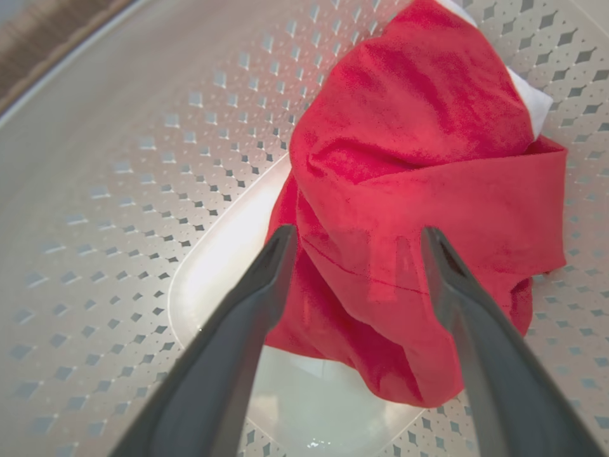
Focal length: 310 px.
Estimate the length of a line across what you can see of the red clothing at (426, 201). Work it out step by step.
Physical span: about 19.1 cm
Edges: (335, 361), (504, 66)
Span in pixels = sqrt((504 - 335)^2 + (361 - 66)^2) = 340 px
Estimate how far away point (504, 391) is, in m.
0.058
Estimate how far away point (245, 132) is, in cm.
14.8
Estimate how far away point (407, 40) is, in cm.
16.0
